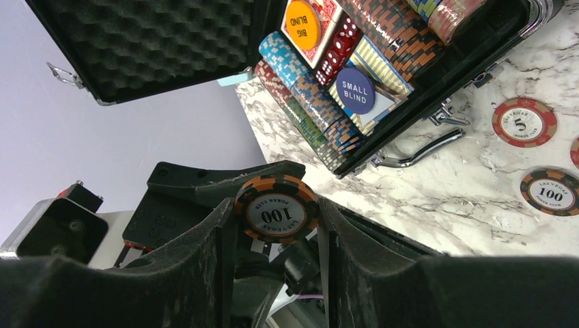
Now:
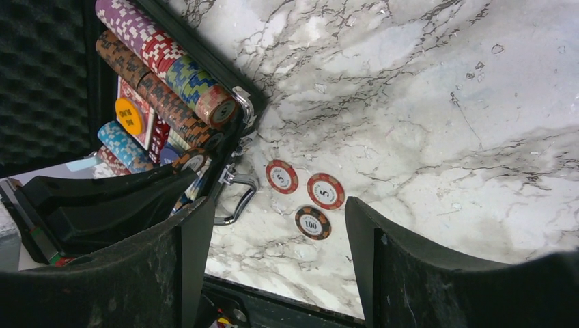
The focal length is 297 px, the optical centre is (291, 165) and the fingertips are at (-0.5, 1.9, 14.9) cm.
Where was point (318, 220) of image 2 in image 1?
[572, 191]
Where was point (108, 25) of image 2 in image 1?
out of view
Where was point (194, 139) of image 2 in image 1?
[409, 59]
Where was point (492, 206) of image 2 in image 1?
out of view
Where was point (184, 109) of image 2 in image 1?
[400, 14]
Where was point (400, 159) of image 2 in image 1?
out of view
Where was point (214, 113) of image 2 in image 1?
[465, 20]
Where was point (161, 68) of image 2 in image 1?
out of view
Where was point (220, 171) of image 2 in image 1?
[430, 106]
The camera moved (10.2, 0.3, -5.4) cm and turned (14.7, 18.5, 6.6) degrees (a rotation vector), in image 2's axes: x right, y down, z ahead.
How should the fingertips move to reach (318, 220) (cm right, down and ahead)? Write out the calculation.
In image 1: (572, 191)
Lens distortion: small
Without the rotation = (572, 191) rotated by (-14.7, -18.5, -6.6) degrees = (440, 235)
Disparity in x = 440 - 318 = 122 px
Pixels from centre = 440 - 291 = 149 px
Depth = (focal length * move right - pixels from centre * move ahead) / disparity = (297 * 10.2 - 149 * (-5.4)) / 122 = (3029.4 - (-804.6)) / 122 = 3834 / 122 = 31.4 cm
Right of the camera = (x - centre x) * depth / focal length = (318 - 291) * 31.4 / 297 = 2.9 cm
Down from the camera = (y - centre y) * depth / focal length = (220 - 165) * 31.4 / 297 = 5.8 cm
Offset = (right, down, depth) - fingertips = (2.9, 5.8, 31.4) - (-0.5, 1.9, 14.9) = (3.4, 3.9, 16.5) cm
Is that point where the fingertips would close? no
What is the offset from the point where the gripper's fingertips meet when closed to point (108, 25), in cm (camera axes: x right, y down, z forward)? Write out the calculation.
In image 1: out of view, so can't triangulate
Estimated depth ≈ 28.5 cm
Right of the camera ≈ -17.8 cm
Down from the camera ≈ -13.6 cm
Offset = (right, down, depth) - fingertips = (-17.8, -13.6, 28.5) - (-0.5, 1.9, 14.9) = (-17.3, -15.5, 13.6) cm
Is that point where the fingertips would close? no
